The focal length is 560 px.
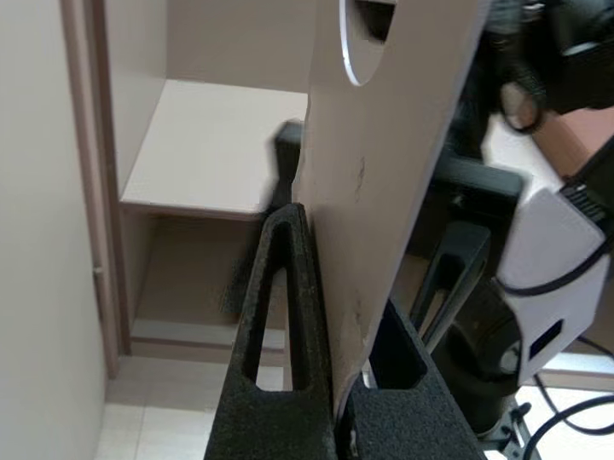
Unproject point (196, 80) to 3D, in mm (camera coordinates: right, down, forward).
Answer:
(-278, -372, 1377)

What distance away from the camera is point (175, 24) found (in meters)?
1.297

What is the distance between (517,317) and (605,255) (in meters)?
0.073

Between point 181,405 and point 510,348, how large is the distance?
0.832 meters

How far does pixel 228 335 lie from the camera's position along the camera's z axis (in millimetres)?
1187

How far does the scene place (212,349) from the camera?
1.182 metres

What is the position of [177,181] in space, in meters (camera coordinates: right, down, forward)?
(-0.246, -0.091, 1.036)

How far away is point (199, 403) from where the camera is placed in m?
1.118

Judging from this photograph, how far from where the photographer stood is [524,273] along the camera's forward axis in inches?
16.31

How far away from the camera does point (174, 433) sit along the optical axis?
1058 millimetres

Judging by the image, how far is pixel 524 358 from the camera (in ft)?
1.454

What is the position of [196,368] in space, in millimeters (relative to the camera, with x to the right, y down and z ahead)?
(-242, 303, 1183)

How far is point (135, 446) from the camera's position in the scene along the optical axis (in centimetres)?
101.9

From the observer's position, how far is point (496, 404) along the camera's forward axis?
1.538ft
